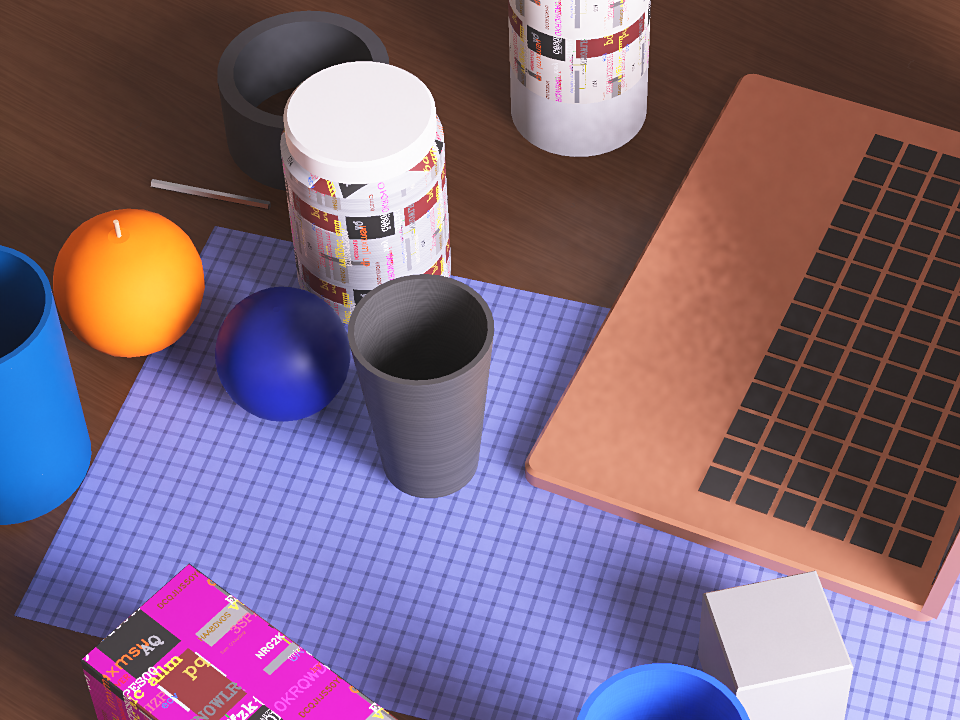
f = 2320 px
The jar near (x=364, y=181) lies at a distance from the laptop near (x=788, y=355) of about 0.231m.
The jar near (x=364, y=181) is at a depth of 1.113m.
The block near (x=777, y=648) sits 1.004m from the camera.
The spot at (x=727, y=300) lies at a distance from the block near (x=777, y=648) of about 0.240m.
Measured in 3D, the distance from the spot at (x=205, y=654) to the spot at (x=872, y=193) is 0.458m.
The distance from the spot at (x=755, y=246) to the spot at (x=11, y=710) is 0.447m.
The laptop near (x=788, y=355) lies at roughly 1.160m from the camera.
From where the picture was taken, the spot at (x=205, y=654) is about 0.991m away.
